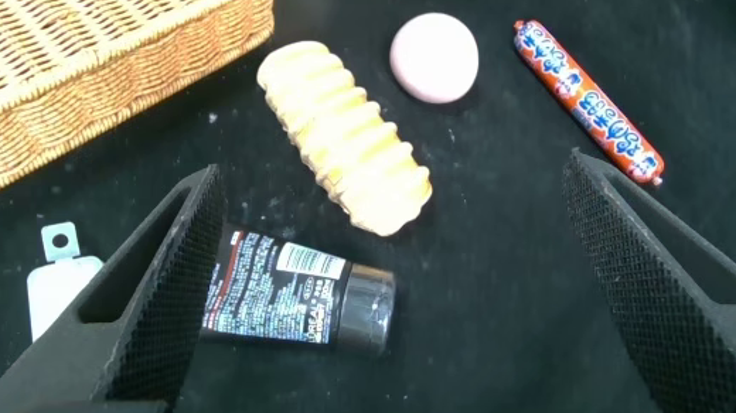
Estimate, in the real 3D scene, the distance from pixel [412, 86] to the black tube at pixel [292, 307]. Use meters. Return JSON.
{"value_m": 0.186}
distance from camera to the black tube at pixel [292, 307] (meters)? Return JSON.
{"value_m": 0.243}
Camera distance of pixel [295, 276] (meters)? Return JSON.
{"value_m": 0.249}
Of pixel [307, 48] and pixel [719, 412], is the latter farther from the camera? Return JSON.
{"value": false}
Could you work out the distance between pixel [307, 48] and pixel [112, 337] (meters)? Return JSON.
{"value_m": 0.267}
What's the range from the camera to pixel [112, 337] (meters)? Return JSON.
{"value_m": 0.071}
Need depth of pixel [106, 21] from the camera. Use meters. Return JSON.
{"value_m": 0.299}
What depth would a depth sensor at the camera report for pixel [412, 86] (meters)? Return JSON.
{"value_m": 0.338}
